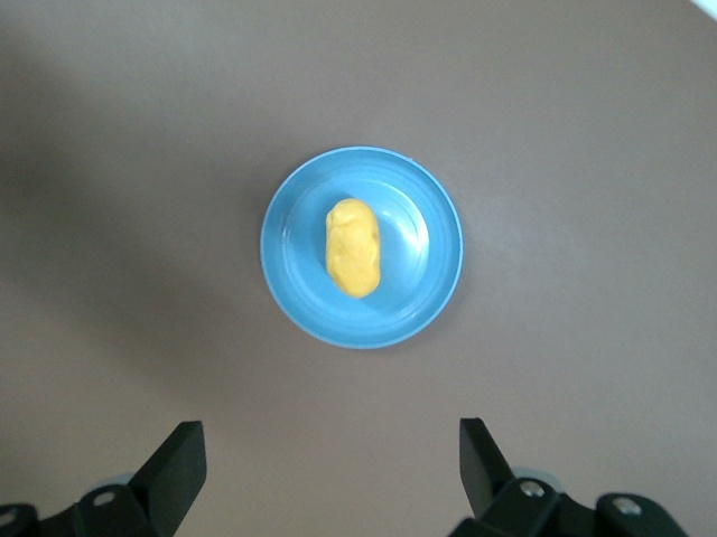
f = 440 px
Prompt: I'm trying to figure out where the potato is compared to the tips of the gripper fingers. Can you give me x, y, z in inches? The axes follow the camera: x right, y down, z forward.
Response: (0.1, -3.1, 8.8)

